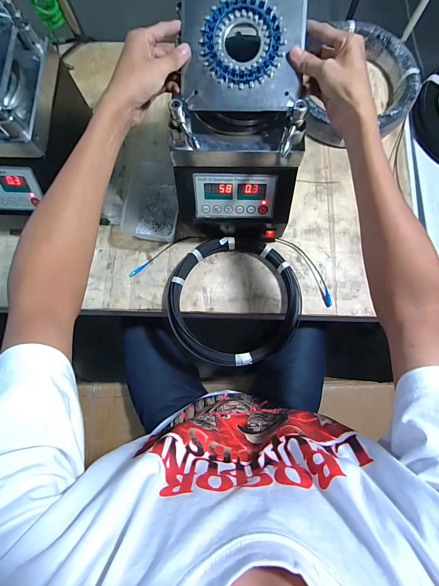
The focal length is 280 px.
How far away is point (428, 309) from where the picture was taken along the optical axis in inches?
11.83

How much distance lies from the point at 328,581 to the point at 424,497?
0.09 meters

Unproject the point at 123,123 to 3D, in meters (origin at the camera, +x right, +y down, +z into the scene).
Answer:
(-0.123, -0.217, 0.359)

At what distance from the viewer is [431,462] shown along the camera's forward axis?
0.709 ft

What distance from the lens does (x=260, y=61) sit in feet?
1.26

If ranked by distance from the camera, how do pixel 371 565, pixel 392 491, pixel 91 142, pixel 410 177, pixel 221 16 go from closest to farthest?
pixel 371 565, pixel 392 491, pixel 91 142, pixel 221 16, pixel 410 177

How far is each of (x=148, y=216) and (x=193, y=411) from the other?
0.45 meters

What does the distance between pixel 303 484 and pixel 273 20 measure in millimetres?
554

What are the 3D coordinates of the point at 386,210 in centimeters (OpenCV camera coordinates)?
(19.8, -9.8, 32.4)

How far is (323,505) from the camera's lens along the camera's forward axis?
0.702ft

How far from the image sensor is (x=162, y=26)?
0.38 metres

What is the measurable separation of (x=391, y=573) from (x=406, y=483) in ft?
0.22

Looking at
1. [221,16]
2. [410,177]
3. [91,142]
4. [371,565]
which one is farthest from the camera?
[410,177]

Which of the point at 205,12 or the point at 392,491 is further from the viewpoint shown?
the point at 205,12

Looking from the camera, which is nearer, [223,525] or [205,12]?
[223,525]

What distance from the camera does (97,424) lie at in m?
0.74

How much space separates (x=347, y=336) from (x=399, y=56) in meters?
0.94

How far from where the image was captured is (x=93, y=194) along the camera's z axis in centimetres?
34.2

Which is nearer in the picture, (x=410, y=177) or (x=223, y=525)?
(x=223, y=525)

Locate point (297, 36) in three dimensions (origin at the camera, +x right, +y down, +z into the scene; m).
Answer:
(0.108, -0.351, 0.378)

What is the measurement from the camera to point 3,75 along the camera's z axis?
437 millimetres

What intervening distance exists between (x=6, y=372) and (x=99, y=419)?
1.909ft

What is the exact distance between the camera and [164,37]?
0.38 metres
